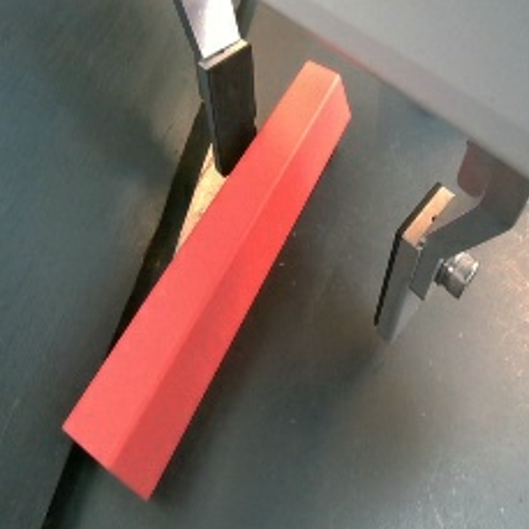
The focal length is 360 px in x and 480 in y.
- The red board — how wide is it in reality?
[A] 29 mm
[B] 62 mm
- A
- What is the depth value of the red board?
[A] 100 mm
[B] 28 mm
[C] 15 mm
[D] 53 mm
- A
